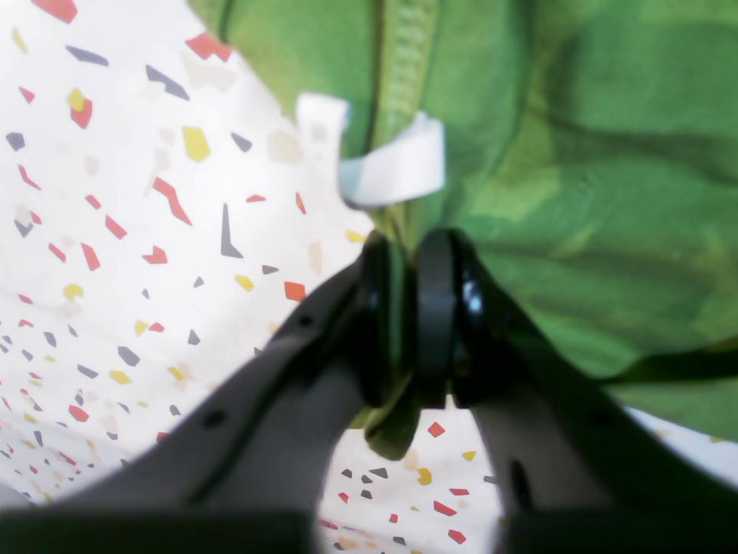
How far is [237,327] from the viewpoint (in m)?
0.191

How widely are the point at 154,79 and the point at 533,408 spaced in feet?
0.490

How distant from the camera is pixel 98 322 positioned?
0.219 metres

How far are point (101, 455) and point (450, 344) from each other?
304 millimetres

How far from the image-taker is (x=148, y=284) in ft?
0.635

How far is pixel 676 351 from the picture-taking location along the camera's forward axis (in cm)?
13.0

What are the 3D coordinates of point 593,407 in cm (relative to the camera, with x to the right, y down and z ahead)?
(3.4, 2.0, 6.1)

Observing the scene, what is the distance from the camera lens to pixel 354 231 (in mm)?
149

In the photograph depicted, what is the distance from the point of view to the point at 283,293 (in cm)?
17.2

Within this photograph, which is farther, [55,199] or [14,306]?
[14,306]

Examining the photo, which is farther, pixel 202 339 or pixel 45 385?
pixel 45 385

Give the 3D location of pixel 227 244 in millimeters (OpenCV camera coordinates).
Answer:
(-54, -13, 170)

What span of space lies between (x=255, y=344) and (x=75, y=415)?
166 millimetres

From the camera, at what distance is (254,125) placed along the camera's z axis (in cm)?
14.1

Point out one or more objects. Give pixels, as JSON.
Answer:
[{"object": "white label", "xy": [394, 165]}, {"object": "t-shirt", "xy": [643, 168]}]

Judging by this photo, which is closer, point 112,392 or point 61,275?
point 61,275

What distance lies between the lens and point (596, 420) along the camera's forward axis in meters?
0.058

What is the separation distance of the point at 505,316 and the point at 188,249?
0.138m
